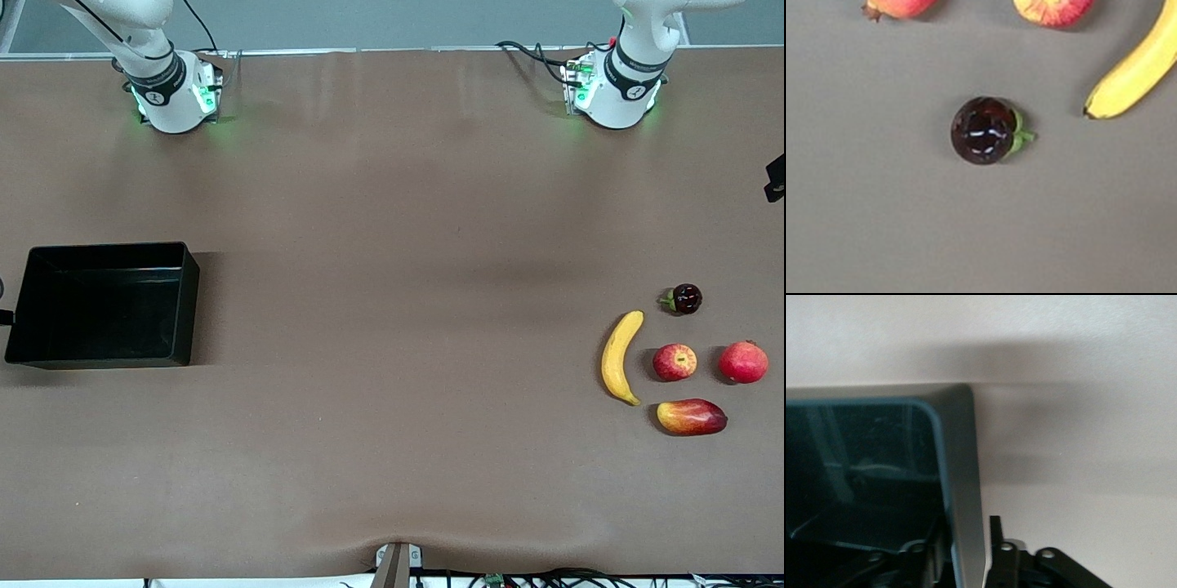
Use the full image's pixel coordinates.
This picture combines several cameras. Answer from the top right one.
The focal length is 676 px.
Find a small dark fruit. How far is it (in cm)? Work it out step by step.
Position in the image: (983, 132)
Opposite edges: (953, 147), (1021, 112)
Size in the image = sqrt((1021 - 953)^2 + (147 - 112)^2) = 76 px
True size ≈ 6.8 cm
Distance = focal length * true size / size in the image = 676 * 6.8 / 76 = 60.5 cm
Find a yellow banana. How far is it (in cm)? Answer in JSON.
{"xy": [1163, 23], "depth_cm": 58.0}
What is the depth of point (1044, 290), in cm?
67.3
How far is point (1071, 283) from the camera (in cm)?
67.0
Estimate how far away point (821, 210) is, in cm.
67.1
